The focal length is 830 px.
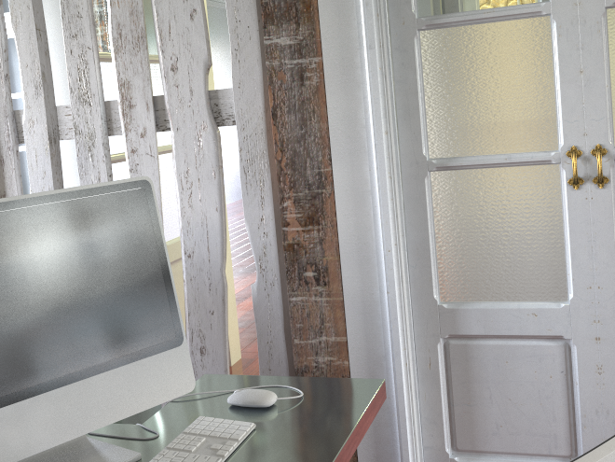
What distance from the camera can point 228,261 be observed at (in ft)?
14.3

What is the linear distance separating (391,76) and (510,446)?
1148 millimetres

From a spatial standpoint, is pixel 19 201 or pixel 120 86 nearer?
pixel 19 201

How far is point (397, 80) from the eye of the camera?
2.41 metres

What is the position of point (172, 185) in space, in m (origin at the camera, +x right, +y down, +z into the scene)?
(-0.65, -0.22, 3.98)

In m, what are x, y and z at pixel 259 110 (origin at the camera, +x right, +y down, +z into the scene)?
(-0.15, -0.38, 2.56)

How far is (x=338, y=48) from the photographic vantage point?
7.87 feet

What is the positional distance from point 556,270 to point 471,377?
1.35 ft

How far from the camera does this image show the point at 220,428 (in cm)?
155

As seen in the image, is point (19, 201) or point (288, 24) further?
point (288, 24)

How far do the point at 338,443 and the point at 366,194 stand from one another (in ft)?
3.60

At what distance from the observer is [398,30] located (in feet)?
7.82

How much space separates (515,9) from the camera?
7.47 feet

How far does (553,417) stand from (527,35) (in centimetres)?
110

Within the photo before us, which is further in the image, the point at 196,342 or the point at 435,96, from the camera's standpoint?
the point at 196,342

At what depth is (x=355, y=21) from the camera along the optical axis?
7.78 ft

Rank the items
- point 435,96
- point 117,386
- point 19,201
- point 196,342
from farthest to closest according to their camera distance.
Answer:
point 196,342 → point 435,96 → point 117,386 → point 19,201

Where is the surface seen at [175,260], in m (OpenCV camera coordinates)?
(-0.64, 0.14, 3.98)

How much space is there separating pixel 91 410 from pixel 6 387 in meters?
0.16

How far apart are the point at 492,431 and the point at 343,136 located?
38.6 inches

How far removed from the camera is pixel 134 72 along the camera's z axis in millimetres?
2664

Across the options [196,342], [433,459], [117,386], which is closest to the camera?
[117,386]

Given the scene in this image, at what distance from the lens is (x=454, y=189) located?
95.8 inches
